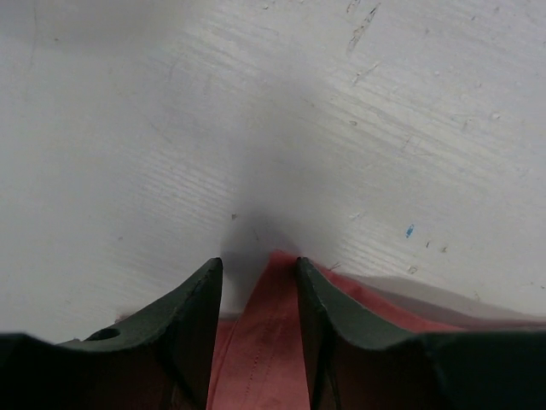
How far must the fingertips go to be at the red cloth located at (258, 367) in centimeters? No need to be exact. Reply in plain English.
The gap is 5 centimetres.

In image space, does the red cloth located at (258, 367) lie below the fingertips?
Yes.

